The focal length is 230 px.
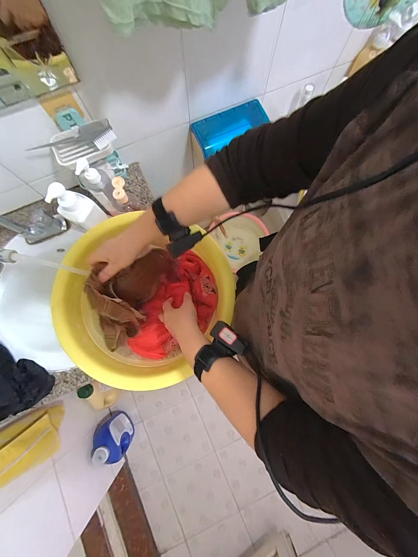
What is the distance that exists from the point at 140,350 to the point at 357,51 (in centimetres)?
108.2

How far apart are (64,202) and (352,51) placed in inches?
37.45

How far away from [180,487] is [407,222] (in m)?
1.63

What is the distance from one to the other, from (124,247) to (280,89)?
28.97 inches

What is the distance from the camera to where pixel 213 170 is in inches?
14.17

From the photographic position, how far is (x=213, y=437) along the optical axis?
1.31 metres

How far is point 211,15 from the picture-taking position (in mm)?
369

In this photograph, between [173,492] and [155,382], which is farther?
[173,492]

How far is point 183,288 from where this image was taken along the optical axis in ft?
1.82

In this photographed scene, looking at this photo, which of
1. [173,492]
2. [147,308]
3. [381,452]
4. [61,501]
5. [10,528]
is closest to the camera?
[381,452]

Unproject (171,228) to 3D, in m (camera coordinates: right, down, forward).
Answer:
(-0.068, -0.092, 0.423)

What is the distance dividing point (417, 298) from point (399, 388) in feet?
0.21

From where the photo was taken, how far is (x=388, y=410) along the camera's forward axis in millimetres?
162

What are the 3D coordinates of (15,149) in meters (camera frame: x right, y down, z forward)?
(-0.469, -0.313, 0.561)

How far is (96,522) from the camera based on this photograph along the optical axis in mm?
1122

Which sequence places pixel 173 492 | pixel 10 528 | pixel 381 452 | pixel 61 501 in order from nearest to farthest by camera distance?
pixel 381 452 → pixel 10 528 → pixel 61 501 → pixel 173 492

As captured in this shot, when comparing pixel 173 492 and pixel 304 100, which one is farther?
pixel 173 492

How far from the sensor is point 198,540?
1.19 m

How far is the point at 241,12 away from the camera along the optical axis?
484mm

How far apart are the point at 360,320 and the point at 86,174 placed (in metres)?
0.62

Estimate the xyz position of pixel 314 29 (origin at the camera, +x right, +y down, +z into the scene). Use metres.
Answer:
(0.277, -0.651, 0.607)

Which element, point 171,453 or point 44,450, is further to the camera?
point 171,453

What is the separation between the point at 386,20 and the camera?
0.65m
